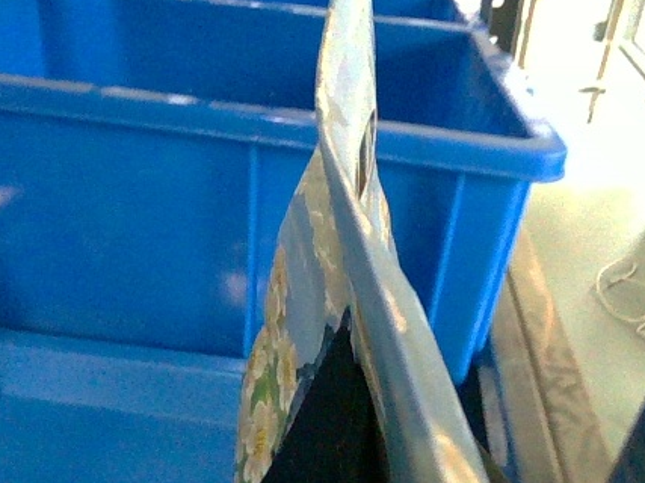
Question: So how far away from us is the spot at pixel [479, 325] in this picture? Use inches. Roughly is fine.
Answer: 14 inches

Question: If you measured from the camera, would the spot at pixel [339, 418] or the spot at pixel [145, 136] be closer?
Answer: The spot at pixel [339, 418]

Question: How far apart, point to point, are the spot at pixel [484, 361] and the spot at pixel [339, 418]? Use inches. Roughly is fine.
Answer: 13 inches

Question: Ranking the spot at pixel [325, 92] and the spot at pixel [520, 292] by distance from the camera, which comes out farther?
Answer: The spot at pixel [520, 292]

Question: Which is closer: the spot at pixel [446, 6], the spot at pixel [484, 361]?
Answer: The spot at pixel [484, 361]

